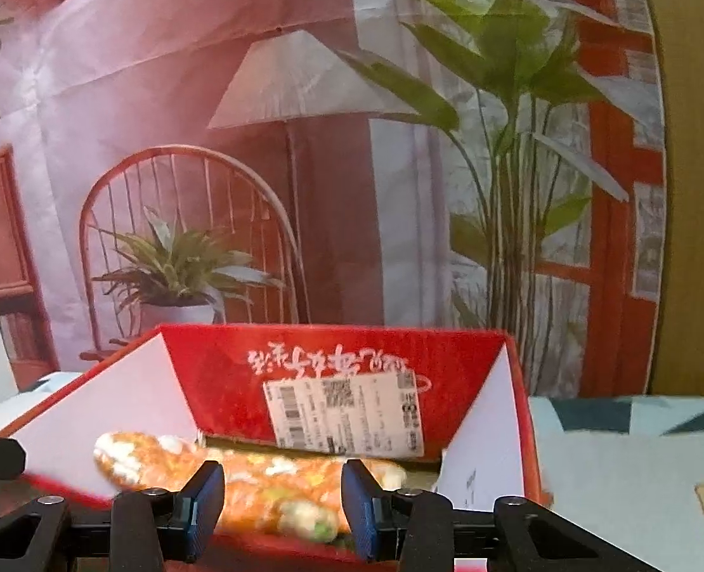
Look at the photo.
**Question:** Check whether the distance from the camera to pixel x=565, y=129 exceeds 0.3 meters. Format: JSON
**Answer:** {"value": true}

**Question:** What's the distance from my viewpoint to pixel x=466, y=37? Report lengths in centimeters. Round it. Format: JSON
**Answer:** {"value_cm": 53}

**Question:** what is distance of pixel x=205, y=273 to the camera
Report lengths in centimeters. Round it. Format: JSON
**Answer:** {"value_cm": 70}

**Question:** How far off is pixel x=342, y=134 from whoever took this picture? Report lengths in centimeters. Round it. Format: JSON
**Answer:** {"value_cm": 60}

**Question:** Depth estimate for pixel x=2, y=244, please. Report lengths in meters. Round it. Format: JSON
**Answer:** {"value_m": 0.78}

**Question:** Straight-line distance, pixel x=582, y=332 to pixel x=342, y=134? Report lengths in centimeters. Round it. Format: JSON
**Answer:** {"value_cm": 41}

